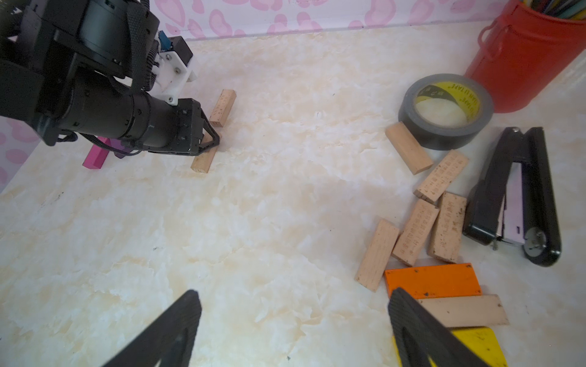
Q1. Say the depth of the black stapler. Report lengths in centimetres. Tell me briefly.
A1. About 22.9 cm.

Q2. depth from camera for the loose blocks
Report lengths in centimetres. Tell me briefly.
A2. Roughly 24.6 cm.

Q3. real length of one of the loose blocks? Report lengths in centimetres. Answer in a sentence.
A3. I'd say 7.7 cm.

